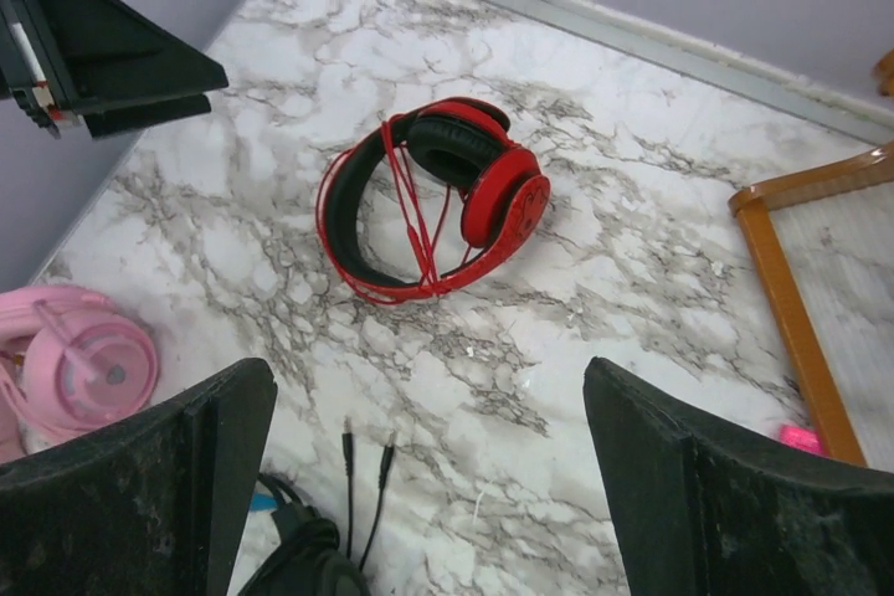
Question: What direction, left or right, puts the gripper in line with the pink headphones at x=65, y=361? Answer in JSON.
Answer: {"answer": "left"}

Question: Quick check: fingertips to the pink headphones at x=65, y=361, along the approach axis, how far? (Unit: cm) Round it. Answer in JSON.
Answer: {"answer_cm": 16}

